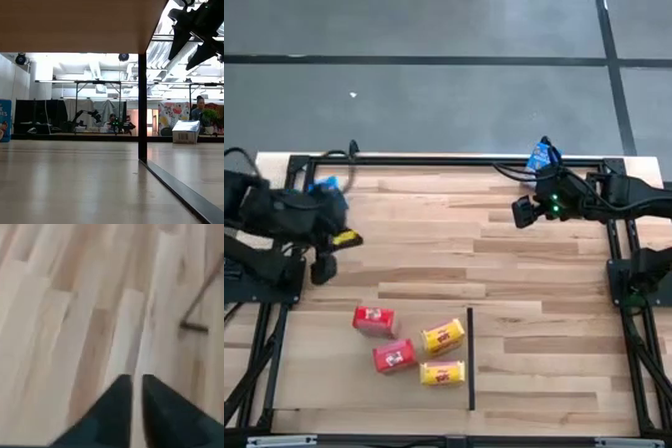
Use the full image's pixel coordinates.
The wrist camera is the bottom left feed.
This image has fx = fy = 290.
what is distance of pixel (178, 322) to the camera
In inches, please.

19.6

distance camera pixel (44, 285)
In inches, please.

20.1

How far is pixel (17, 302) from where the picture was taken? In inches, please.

19.4

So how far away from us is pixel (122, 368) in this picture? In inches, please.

18.1

